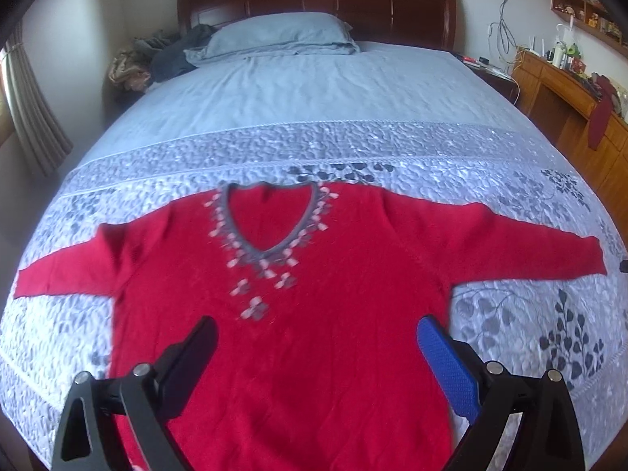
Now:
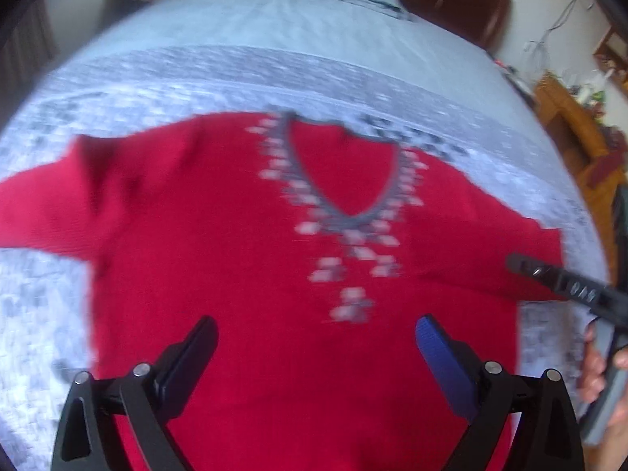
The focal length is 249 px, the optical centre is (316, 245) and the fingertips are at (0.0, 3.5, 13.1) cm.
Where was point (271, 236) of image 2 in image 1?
[211, 271]
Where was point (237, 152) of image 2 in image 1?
[196, 221]
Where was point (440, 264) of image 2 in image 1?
[336, 272]
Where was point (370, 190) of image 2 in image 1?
[284, 227]
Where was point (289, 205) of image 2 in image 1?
[225, 250]
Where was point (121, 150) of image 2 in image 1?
[128, 231]
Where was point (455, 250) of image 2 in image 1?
[355, 258]
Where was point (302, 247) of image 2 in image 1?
[228, 275]
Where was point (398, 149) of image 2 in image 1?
[316, 187]
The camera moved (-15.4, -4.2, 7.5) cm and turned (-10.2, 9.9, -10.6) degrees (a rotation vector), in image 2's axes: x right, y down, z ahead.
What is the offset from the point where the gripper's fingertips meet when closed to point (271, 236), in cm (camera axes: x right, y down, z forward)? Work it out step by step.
In image 1: (211, 271)
Lens distortion: too large to triangulate
Estimated depth ≈ 19.9 cm
Right of the camera = (x − centre x) × depth ÷ focal length = (271 − 316) × 19.9 ÷ 249 = -3.6 cm
Down from the camera = (y − centre y) × depth ÷ focal length = (236 − 245) × 19.9 ÷ 249 = -0.7 cm
From the fingertips = (right, down, depth) − fingertips = (-3.6, -0.7, 19.9) − (0.0, 3.5, 13.1) = (-3.6, -4.2, 6.8) cm
Between the fingers? no
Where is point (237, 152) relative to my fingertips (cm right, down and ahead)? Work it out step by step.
In image 1: (196, 221)
Lens distortion: too large to triangulate
Estimated depth ≈ 23.2 cm
Right of the camera ≈ -8.1 cm
Down from the camera ≈ -9.6 cm
From the fingertips = (right, down, depth) − fingertips = (-8.1, -9.6, 23.2) − (0.0, 3.5, 13.1) = (-8.1, -13.1, 10.1) cm
Between the fingers? no
